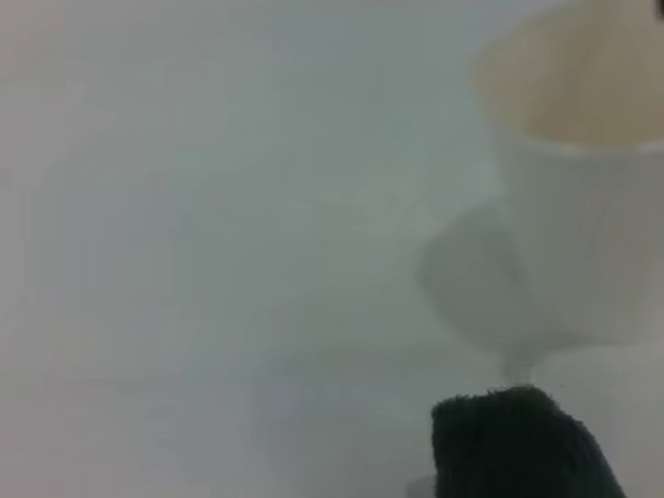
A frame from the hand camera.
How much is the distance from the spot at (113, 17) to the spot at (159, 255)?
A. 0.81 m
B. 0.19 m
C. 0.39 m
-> B
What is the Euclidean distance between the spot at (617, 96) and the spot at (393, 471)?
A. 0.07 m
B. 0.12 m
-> B
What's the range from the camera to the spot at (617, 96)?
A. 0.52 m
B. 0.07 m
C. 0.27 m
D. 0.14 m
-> C
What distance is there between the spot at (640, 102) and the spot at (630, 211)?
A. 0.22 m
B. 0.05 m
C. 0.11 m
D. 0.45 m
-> B
